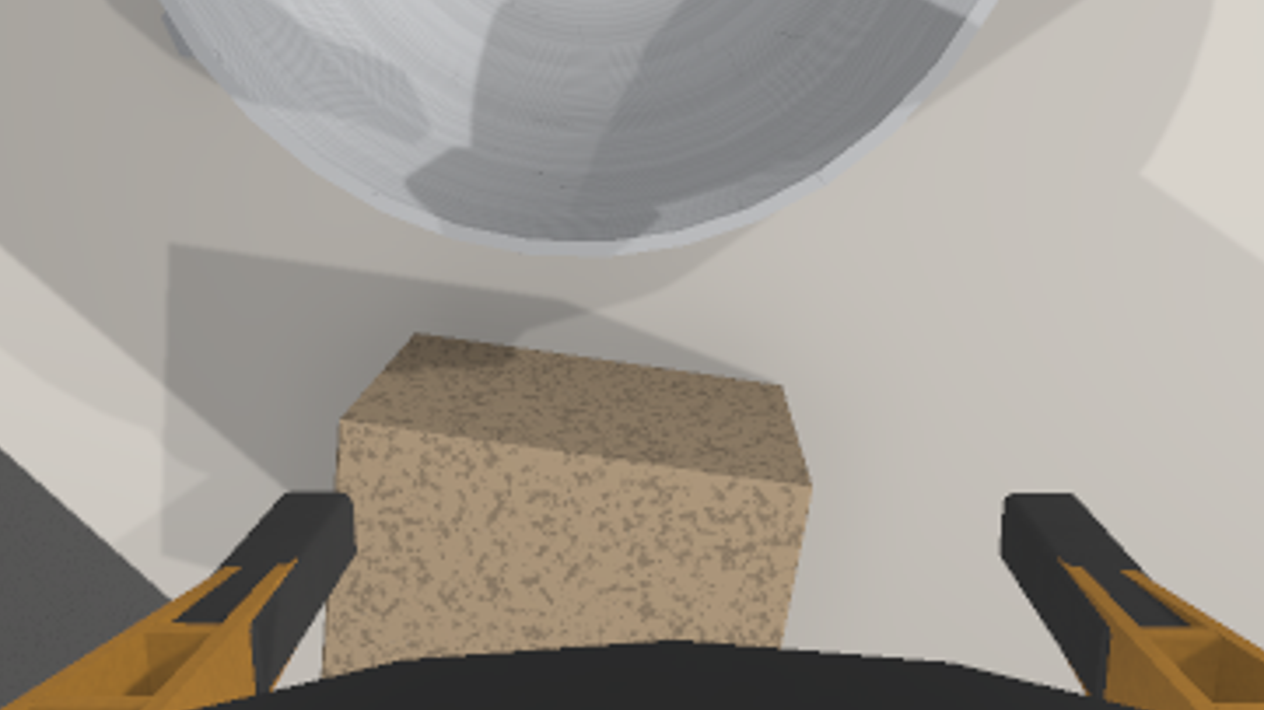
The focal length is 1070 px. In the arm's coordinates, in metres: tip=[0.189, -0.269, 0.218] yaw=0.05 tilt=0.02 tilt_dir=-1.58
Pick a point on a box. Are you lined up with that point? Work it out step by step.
Box: at (561, 505)
Spot straight below the gripper: (675, 276)
Offset right in the picture ~ -0.022 m
Offset up in the picture ~ -0.032 m
Picture right, in the arm's axes = (cos(yaw), sin(yaw)) = (cos(0.05), sin(0.05)) = (0.999, 0.050)
Picture up, in the arm's axes = (-sin(yaw), cos(yaw)) = (-0.050, 0.999)
Move = offset right * picture right + offset up * picture up = -0.022 * (0.999, 0.050) + (-0.032) * (-0.050, 0.999) = (-0.020, -0.033) m
New position = tip + move = (0.189, -0.269) + (-0.020, -0.033) = (0.169, -0.302) m
Distance to move = sqrt((-0.020)**2 + (-0.033)**2) = 0.039 m
Lined up (within 0.02 m)? 0.039 >= 0.02, so no
